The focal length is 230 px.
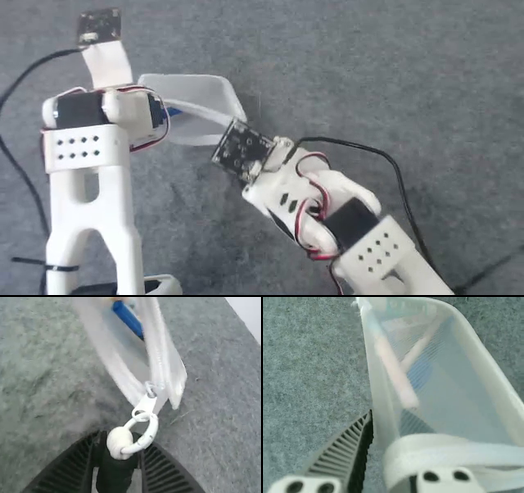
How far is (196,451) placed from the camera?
28.0 centimetres

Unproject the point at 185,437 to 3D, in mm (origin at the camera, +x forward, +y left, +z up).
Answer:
(282, -67, -51)

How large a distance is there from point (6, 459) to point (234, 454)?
0.259 metres

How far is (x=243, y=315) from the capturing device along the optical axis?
41.3 centimetres

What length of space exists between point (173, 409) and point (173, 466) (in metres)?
0.195

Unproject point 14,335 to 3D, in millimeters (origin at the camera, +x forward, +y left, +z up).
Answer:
(257, 127, 65)

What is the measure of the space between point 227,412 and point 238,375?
7.2 cm

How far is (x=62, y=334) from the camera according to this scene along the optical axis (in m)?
0.276

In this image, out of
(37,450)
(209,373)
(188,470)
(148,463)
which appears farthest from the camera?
(209,373)

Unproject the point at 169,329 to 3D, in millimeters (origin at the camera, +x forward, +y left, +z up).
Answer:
(341, -58, 97)

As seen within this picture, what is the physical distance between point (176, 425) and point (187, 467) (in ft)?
0.163

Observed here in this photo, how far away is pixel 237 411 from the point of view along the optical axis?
0.327m

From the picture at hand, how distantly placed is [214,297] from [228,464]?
0.286m

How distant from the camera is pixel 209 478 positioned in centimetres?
27.3

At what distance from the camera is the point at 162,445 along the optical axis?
267 mm

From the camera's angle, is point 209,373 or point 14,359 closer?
point 14,359

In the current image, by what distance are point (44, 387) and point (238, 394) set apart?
0.266 metres

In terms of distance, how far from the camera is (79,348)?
0.909 ft

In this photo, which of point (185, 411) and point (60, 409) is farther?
point (185, 411)

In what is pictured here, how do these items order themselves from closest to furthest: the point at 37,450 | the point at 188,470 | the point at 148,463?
the point at 148,463, the point at 37,450, the point at 188,470

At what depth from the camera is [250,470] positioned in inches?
11.74

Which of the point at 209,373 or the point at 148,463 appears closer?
the point at 148,463

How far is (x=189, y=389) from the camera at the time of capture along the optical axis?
1.021 feet
